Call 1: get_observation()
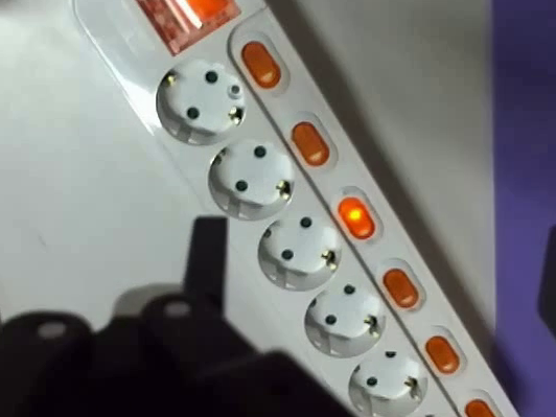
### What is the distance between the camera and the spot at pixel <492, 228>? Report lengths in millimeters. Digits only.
396

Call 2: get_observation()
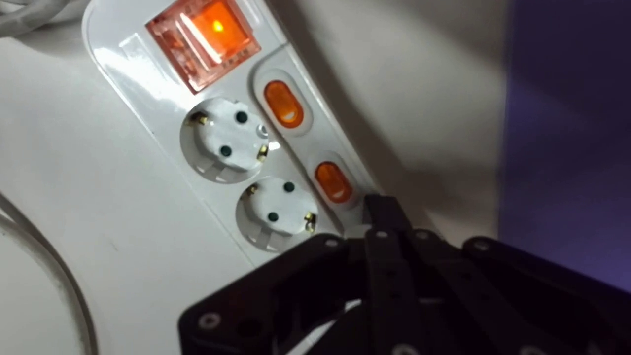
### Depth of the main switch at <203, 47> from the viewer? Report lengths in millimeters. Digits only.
152

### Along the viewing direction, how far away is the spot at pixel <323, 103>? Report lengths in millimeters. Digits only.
161

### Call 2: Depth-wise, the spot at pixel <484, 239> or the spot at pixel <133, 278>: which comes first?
spot at pixel <484, 239>

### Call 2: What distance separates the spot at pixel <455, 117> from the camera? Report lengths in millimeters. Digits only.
189

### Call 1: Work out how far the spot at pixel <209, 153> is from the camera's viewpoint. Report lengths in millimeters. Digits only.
349

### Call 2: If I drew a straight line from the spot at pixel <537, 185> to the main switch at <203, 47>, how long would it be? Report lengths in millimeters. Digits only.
184

